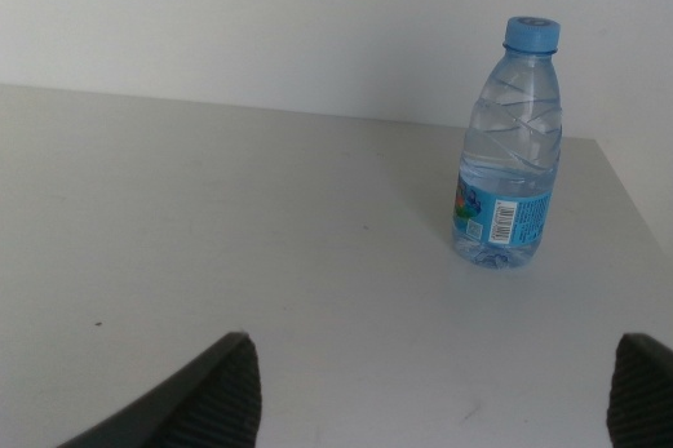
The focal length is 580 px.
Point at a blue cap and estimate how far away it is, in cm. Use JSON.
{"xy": [532, 32], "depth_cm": 34.4}
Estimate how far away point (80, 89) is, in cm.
62.9
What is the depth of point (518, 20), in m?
0.356
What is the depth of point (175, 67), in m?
0.613
